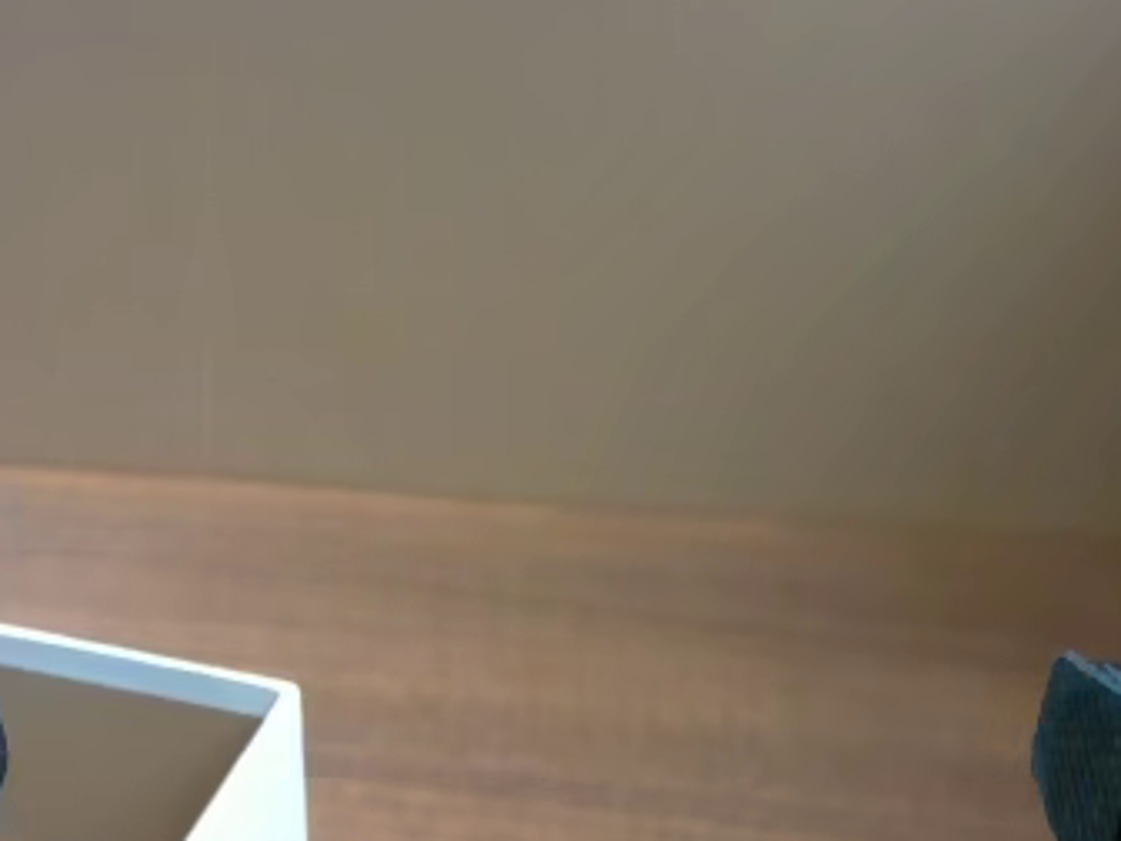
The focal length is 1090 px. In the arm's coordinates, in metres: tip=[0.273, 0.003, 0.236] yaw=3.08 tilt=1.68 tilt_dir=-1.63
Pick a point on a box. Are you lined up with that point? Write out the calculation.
Box: pixel (151, 795)
Spot straight below the gripper: below the picture
Offset right in the picture: about -0.119 m
Offset up in the picture: about 0.198 m
Picture right, in the arm's axes = (cos(yaw), sin(yaw)) = (cos(3.08), sin(3.08)) = (-0.998, 0.062)
Picture up, in the arm's axes = (-sin(yaw), cos(yaw)) = (-0.062, -0.998)
Move = offset right * picture right + offset up * picture up = -0.119 * (-0.998, 0.062) + 0.198 * (-0.062, -0.998) = (0.106, -0.205) m
Target = tip + move = (0.273, 0.003) + (0.106, -0.205) = (0.379, -0.202) m
Distance to move = sqrt(0.106^2 + (-0.205)^2) = 0.231 m
Lined up (within 0.02 m)? 0.231 >= 0.02, so no
